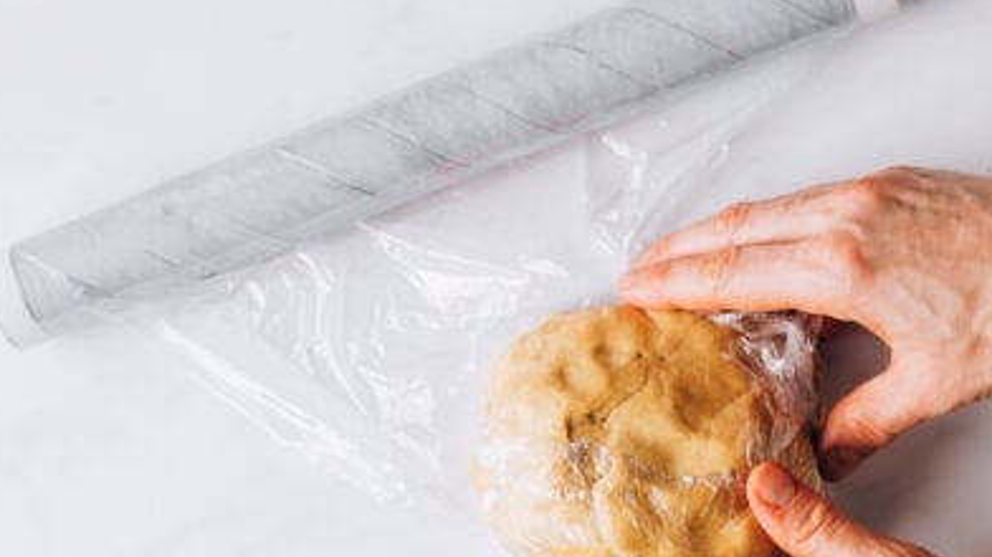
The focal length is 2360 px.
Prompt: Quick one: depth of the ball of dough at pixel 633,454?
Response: 0.754 m

